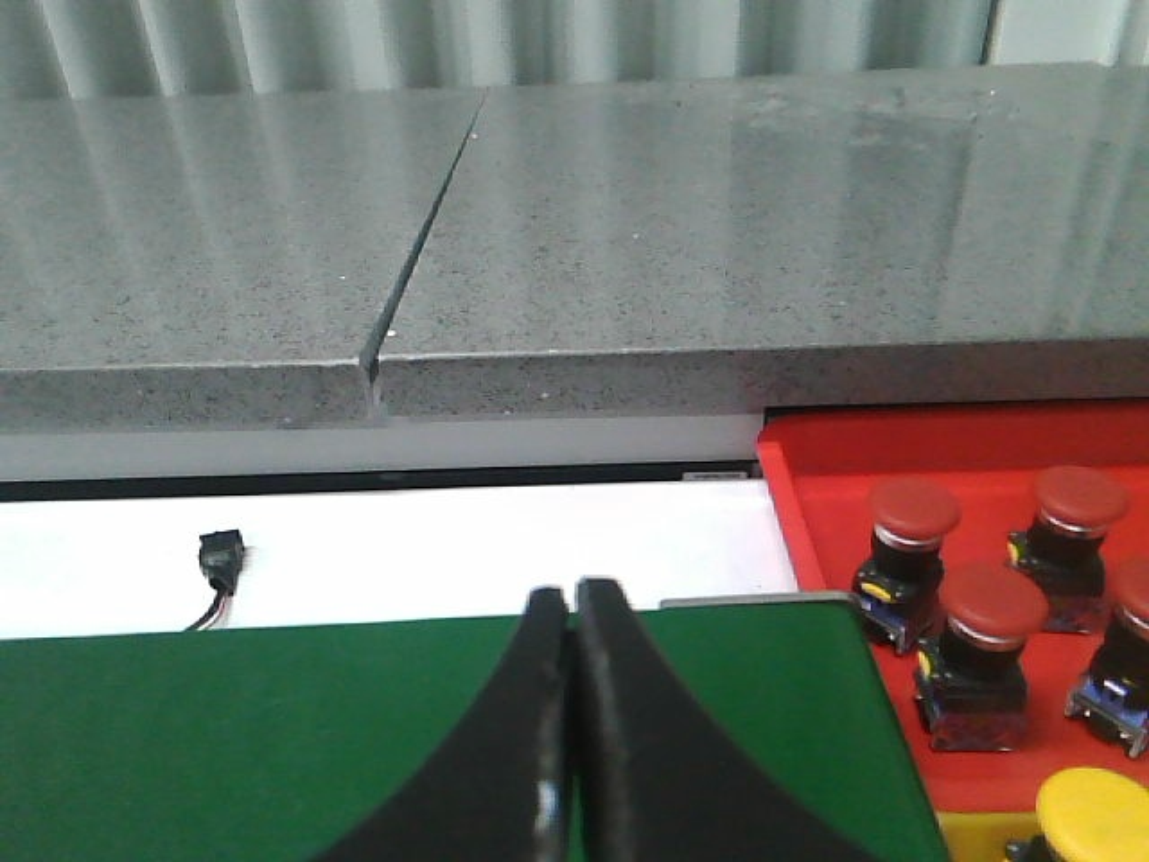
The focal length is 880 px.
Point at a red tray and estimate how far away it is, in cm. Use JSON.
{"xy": [823, 458], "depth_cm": 52.1}
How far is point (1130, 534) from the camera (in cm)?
47.0
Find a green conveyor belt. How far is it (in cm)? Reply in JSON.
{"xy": [245, 746], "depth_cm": 30.7}
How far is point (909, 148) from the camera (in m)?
0.743
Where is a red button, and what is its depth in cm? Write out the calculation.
Pixel: (911, 507)
Endpoints: (873, 510), (959, 510)
Size in the image = 959 - 873 = 86 px
Actual size ≈ 3.5 cm
Depth = focal length × actual size / size in the image = 880 × 3.5 / 86 = 35.8 cm
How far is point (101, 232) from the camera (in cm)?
65.7
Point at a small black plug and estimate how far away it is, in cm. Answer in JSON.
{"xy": [221, 548], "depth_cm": 47.9}
